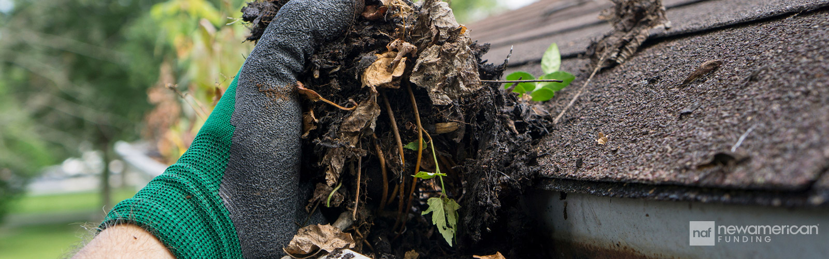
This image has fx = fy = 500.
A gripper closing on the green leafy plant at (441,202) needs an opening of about 3 centimeters.
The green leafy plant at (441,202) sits 39 centimeters from the camera.
